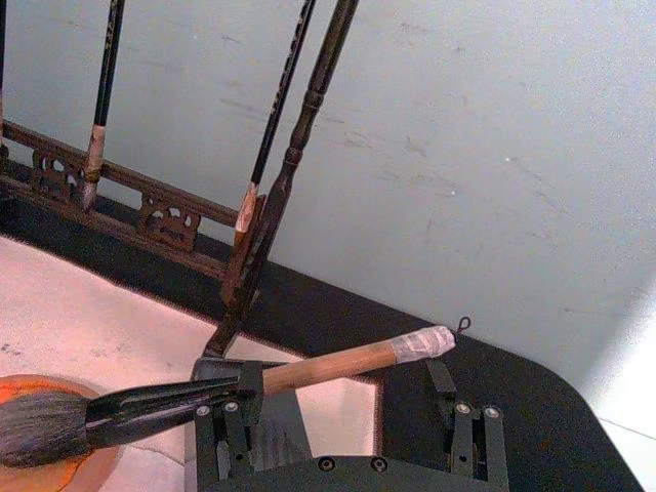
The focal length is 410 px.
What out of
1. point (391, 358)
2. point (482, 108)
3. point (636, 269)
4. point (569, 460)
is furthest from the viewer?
point (636, 269)

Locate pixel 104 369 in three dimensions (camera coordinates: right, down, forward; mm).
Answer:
(-150, 83, 270)

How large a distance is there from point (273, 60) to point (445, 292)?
0.323 meters

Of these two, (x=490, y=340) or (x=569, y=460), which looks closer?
(x=569, y=460)

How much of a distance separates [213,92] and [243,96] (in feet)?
0.110

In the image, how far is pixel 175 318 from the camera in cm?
33.7

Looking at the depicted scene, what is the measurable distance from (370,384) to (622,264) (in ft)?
1.051

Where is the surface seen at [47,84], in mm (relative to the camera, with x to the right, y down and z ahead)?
(-318, -185, 458)

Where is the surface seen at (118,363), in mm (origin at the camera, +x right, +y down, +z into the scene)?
(-144, 81, 278)

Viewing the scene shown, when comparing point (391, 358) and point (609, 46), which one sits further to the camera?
point (609, 46)

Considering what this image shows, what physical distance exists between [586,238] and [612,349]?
0.151 metres

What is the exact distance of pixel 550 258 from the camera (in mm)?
450

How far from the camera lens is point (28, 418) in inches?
7.36

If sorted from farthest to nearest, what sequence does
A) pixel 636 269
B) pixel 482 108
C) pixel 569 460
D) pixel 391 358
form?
pixel 636 269 > pixel 482 108 > pixel 569 460 > pixel 391 358

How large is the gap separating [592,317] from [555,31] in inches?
12.41

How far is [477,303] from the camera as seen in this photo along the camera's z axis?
48.1 cm

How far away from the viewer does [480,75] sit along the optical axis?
39.4 centimetres

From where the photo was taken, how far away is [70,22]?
43.0 cm

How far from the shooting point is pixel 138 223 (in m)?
0.320

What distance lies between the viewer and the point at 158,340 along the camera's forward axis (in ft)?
1.013

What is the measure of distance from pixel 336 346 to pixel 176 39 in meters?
0.357

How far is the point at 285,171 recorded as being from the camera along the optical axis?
0.941 ft

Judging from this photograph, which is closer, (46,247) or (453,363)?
(46,247)
